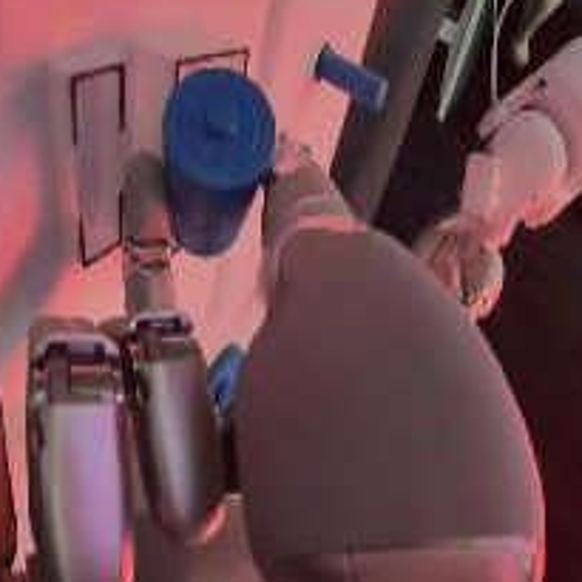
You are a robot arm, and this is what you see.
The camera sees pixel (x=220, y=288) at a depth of 250 mm.
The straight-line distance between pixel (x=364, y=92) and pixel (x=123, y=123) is 148 mm.
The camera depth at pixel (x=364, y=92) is 215 mm.
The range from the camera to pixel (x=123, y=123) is 117 mm.
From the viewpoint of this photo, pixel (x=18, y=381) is 121 mm away.
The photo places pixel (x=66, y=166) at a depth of 104 mm.
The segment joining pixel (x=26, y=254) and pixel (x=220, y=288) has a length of 151 mm.
